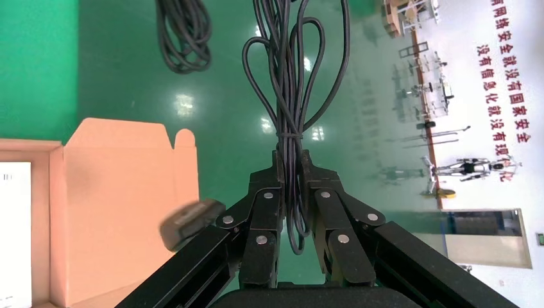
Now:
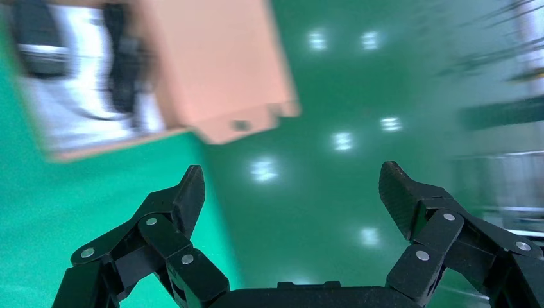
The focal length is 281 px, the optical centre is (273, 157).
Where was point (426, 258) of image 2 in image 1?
on the gripper
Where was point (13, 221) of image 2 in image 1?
out of view
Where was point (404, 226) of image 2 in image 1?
on the gripper
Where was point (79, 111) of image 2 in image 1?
out of view
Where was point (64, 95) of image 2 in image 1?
out of view
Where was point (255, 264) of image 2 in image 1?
out of view
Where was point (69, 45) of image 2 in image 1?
out of view
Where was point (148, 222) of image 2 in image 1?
on the gripper
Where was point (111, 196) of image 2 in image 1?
out of view
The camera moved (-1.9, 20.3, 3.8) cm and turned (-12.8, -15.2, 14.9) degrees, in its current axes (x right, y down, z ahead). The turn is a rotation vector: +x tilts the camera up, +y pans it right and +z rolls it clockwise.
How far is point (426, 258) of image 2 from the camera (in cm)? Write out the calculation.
Same point in image 1: it moves with the camera, so can't triangulate
Depth by eye ≈ 7.9 cm
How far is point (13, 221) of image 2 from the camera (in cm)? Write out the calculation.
Same point in image 1: out of view, so can't triangulate
Depth by eye ≈ 34.2 cm
